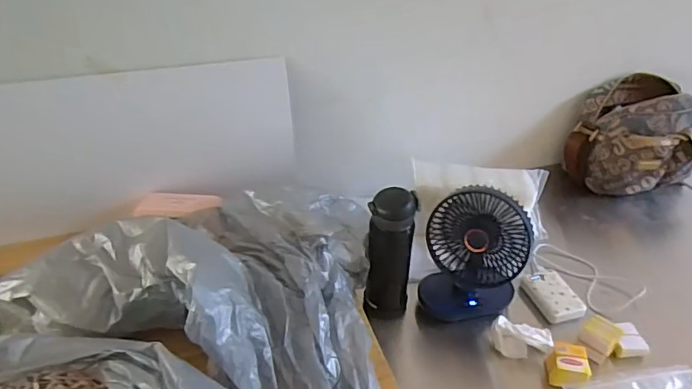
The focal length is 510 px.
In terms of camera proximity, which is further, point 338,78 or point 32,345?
point 338,78

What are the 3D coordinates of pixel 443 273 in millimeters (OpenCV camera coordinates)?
(149, 121, 780)

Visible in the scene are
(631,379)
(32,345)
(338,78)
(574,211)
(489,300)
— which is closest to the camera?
(32,345)

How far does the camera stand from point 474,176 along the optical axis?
34.77 inches

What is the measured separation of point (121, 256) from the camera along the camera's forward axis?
24.81 inches

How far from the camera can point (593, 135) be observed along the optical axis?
1008 mm

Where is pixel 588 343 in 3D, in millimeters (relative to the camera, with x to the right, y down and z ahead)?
(345, 211, 721)

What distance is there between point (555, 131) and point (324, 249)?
0.655 m

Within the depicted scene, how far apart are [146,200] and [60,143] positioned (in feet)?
0.759

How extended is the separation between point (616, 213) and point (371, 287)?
0.616 meters

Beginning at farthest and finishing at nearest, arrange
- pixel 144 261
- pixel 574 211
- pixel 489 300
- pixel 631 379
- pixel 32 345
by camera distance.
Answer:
pixel 574 211 → pixel 489 300 → pixel 631 379 → pixel 144 261 → pixel 32 345

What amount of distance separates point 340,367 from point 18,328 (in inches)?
16.94

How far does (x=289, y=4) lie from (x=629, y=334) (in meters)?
0.711

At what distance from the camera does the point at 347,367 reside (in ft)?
1.884

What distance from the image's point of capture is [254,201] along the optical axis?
2.436ft

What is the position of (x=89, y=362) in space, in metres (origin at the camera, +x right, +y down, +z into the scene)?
(-0.260, 0.170, 0.515)

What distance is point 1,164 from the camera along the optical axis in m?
0.821

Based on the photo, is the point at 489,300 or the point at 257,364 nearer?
the point at 257,364

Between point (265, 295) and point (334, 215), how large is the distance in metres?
0.192

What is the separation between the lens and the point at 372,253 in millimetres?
730

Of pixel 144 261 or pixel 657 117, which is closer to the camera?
pixel 144 261

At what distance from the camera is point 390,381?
2.087 feet

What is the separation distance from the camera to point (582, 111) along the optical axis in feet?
3.423
